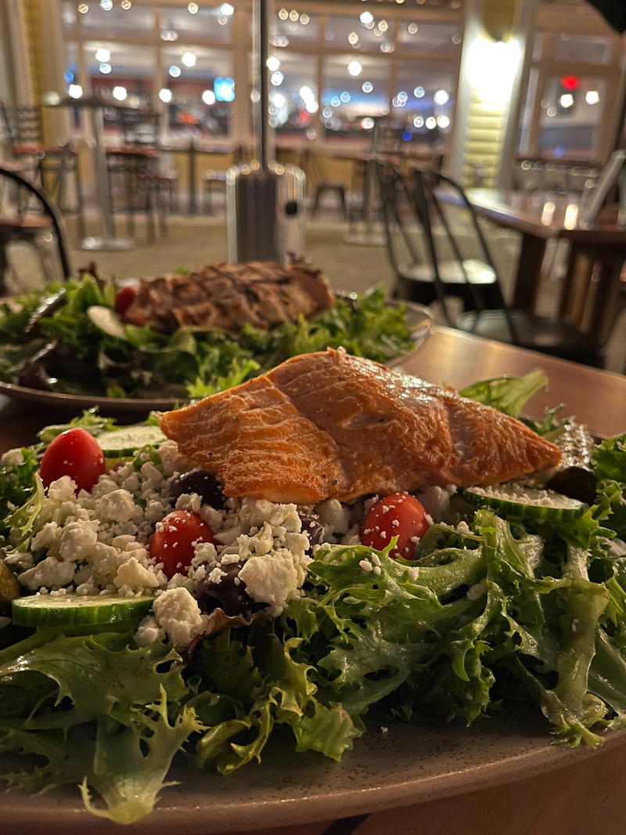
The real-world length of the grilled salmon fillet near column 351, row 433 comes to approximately 6 in.
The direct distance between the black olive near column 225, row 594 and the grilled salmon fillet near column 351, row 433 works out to 4 in.
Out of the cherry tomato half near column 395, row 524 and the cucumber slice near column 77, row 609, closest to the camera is the cucumber slice.
